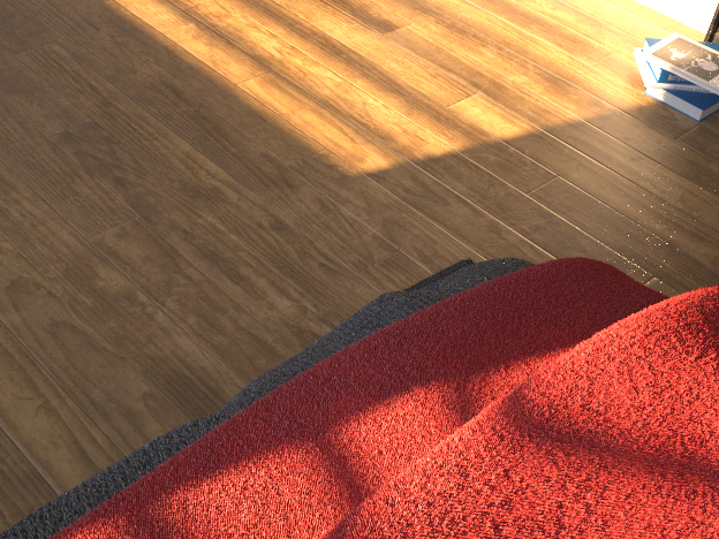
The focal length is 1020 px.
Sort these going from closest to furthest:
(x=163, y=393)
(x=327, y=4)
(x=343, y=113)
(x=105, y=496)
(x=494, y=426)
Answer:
(x=494, y=426) → (x=105, y=496) → (x=163, y=393) → (x=343, y=113) → (x=327, y=4)

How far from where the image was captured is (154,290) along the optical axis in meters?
1.81

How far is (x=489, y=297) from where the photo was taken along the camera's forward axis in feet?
3.71

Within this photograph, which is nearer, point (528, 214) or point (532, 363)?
point (532, 363)

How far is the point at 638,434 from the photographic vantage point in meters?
0.85

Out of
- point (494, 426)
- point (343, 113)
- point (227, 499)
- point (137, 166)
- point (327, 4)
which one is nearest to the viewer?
point (494, 426)

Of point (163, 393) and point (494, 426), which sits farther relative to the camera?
point (163, 393)

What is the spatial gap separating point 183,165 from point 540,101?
0.88m

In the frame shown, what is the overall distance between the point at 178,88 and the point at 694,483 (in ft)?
5.67

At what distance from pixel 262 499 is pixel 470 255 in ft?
3.78

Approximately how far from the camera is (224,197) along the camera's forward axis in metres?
2.03

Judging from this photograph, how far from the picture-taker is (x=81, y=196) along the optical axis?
6.53ft

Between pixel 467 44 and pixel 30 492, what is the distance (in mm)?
1630

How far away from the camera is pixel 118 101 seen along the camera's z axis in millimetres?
2252

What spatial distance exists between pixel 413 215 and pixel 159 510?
126 cm

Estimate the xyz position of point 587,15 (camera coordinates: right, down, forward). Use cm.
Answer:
(62, -70, 279)

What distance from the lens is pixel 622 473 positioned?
0.82m

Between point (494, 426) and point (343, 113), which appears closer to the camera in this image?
point (494, 426)

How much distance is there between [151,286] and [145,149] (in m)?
0.43

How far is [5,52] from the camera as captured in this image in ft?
7.74

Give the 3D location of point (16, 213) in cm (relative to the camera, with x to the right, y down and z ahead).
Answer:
(-65, -11, 193)

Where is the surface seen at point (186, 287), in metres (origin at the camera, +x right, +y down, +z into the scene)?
(-0.31, 0.03, 1.83)

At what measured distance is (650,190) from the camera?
220 cm
